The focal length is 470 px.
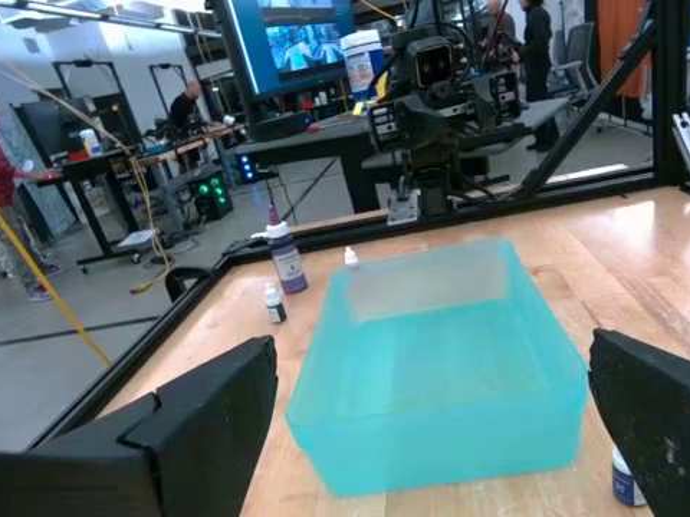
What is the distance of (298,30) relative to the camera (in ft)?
4.142

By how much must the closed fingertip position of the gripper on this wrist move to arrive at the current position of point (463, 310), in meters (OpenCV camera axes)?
(0.107, 0.036, 0.379)

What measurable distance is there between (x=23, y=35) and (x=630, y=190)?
5.023m

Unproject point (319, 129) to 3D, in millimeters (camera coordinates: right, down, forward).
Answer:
(-64, -340, 1244)

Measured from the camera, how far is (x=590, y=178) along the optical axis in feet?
2.375

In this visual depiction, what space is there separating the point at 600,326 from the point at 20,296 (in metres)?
4.411

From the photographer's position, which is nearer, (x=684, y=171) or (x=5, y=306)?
(x=684, y=171)

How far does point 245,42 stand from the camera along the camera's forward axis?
1124 millimetres

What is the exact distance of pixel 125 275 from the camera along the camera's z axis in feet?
11.669

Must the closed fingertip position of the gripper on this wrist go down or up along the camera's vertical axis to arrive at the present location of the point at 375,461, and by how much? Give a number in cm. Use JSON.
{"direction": "down", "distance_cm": 10.8}

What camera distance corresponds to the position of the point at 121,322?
8.979ft

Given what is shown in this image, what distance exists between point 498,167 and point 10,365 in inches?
111.41

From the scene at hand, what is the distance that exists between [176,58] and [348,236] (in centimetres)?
484.2

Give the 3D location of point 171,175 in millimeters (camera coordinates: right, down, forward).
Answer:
(-1406, -675, 3944)

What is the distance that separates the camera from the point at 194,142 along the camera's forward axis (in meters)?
3.743

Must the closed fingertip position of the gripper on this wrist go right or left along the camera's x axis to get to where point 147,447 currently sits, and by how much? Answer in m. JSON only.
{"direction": "left", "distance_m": 0.045}

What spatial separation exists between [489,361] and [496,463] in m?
0.125

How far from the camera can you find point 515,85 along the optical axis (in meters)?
0.547

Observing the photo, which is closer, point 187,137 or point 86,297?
point 86,297

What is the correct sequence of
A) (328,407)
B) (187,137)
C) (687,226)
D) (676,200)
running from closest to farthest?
(328,407) → (687,226) → (676,200) → (187,137)

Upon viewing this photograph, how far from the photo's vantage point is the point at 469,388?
36.9 centimetres

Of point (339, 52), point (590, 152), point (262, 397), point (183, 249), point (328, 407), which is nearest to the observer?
point (262, 397)

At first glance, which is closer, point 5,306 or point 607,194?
point 607,194

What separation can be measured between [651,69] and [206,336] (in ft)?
2.332

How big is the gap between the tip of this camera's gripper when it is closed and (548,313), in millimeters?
244

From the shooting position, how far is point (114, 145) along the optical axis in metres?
3.662

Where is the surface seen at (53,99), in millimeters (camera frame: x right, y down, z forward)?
(-2176, -1192, 3685)
